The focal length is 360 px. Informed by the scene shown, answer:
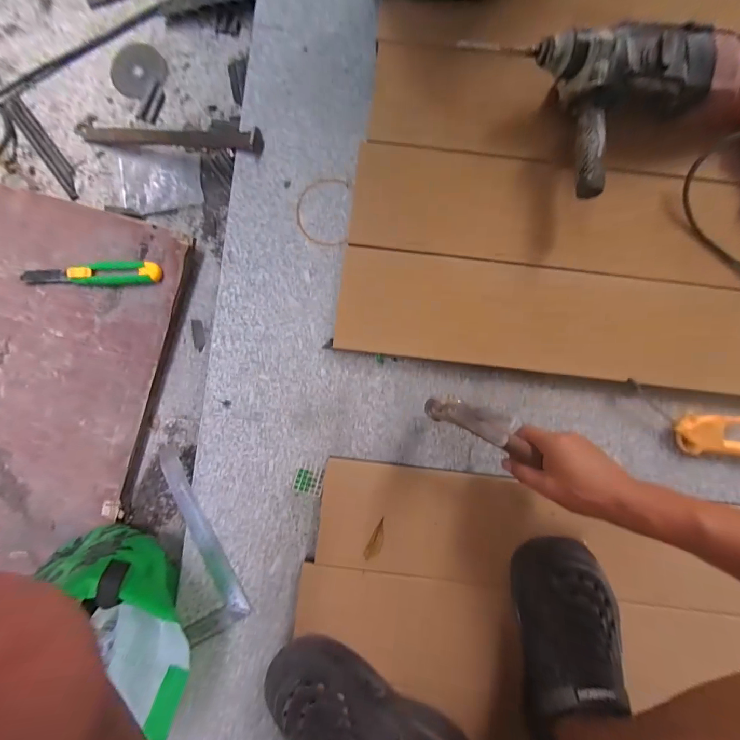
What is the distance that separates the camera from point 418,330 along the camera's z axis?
0.55 meters

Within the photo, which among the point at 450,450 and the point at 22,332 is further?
the point at 22,332

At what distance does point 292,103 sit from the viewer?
0.54m

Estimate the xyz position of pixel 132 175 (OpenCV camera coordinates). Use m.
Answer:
(-0.405, -0.332, 0.614)

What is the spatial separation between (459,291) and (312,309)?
0.22 m

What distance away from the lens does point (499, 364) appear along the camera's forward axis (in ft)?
1.73

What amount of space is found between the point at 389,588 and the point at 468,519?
144mm

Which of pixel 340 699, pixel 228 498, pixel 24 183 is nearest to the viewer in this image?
pixel 340 699

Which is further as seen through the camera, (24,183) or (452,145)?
(24,183)

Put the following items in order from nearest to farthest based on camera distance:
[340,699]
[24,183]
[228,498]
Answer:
[340,699], [228,498], [24,183]

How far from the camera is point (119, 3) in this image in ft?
2.03

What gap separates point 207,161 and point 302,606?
708mm

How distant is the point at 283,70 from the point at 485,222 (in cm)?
38.3

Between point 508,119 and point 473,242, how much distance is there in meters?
0.15

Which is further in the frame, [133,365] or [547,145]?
[133,365]

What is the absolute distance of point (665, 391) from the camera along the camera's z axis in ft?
1.70

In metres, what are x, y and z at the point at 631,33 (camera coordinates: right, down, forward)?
(0.312, -0.400, 0.430)

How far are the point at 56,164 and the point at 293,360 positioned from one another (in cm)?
54.3

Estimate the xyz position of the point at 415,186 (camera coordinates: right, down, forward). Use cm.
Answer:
(6.5, -26.1, 51.3)

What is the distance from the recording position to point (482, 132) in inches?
18.86

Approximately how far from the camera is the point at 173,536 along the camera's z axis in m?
0.60

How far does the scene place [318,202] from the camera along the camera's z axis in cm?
54.1

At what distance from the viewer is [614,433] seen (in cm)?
52.4
